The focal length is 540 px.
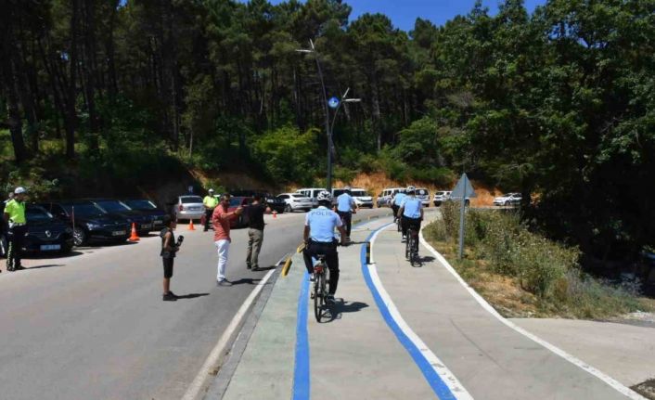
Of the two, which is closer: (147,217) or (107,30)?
(147,217)

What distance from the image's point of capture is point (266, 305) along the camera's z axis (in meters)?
8.81

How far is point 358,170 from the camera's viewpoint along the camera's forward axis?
5966 centimetres

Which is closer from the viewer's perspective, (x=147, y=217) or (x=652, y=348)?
(x=652, y=348)

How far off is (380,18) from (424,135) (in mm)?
15356

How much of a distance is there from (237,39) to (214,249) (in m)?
37.5

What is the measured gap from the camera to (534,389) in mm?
5137

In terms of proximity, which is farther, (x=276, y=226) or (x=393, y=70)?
(x=393, y=70)

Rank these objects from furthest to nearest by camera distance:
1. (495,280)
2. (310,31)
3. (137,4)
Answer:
(310,31) > (137,4) > (495,280)

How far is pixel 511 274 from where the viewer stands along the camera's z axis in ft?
40.1

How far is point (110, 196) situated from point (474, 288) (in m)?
29.2

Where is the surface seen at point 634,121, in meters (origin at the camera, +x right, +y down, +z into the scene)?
(10.40, -2.68, 18.28)

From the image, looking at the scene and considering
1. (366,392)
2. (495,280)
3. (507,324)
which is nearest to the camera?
(366,392)

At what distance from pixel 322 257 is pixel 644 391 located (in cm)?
432

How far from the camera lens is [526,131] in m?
20.9

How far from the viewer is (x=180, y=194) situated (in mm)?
40125

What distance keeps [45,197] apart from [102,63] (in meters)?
34.6

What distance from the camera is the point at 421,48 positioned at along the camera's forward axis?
213ft

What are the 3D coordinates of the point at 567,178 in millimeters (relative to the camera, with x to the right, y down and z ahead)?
(9362, -833, 21031)

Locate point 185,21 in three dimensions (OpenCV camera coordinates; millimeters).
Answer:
(-11986, -14993, 45344)

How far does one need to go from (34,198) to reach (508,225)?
2240 centimetres

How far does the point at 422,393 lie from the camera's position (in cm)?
503

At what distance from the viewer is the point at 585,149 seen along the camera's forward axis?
20188 mm
